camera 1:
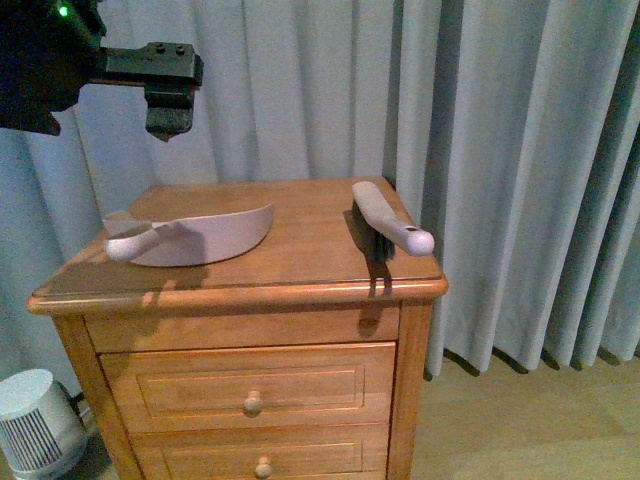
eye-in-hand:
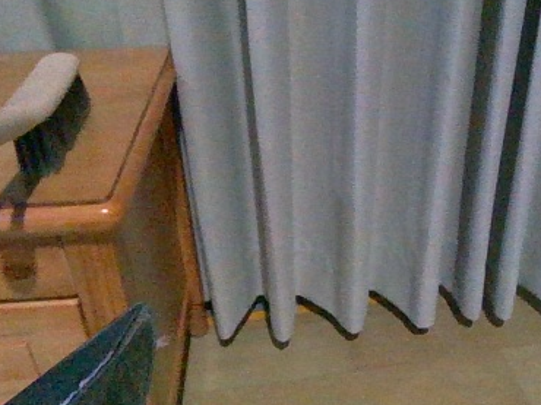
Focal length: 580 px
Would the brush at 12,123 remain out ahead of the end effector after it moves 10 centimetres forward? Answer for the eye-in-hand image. yes
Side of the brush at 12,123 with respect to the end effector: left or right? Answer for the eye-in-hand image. left
